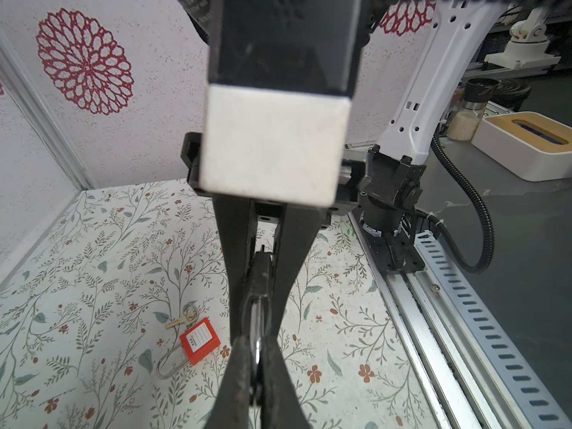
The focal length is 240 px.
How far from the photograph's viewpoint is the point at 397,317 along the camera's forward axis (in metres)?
0.37

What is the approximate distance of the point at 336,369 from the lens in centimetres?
32.1

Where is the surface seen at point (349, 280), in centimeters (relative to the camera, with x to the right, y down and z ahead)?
(10.0, 10.1, 41.3)

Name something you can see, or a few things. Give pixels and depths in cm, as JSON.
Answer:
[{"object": "red padlock", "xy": [199, 340], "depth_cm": 32.4}, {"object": "floral table", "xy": [81, 297], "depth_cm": 39.4}, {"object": "brass key", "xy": [185, 319], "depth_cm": 36.6}]

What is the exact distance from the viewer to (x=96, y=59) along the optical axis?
50.9 cm

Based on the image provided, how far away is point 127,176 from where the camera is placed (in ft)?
2.28

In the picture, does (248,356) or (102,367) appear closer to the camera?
(248,356)

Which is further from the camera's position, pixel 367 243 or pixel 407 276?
pixel 367 243

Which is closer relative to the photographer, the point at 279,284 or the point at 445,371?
the point at 279,284

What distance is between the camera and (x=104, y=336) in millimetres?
345

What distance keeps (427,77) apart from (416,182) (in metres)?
0.13

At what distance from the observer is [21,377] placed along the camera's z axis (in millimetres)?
303

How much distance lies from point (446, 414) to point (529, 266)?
267 millimetres

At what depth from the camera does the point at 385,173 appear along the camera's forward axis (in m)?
0.39

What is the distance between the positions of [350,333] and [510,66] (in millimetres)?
1203

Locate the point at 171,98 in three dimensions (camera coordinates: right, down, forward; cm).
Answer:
(-30.1, -28.2, 58.8)

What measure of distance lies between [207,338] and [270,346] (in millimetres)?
291

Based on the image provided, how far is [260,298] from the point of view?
3.87 inches
